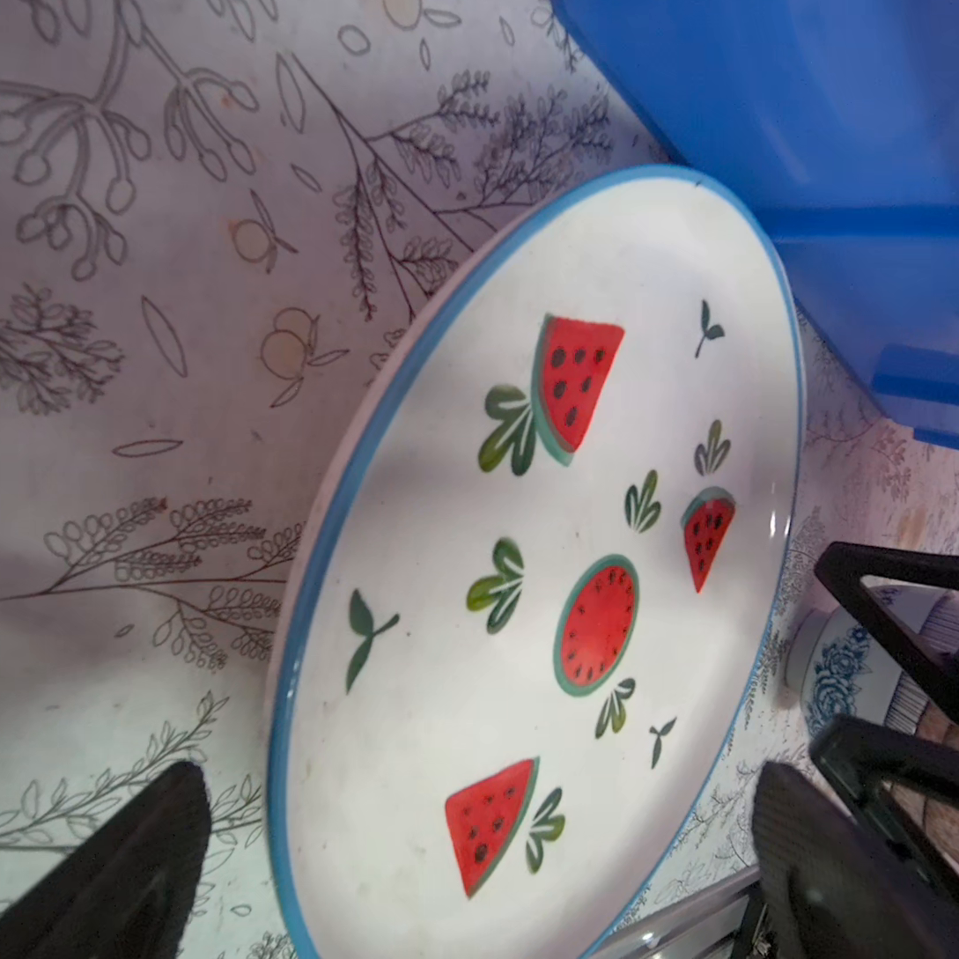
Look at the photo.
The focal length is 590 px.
lateral correction for the plate at (534, 579) - right: 14 mm
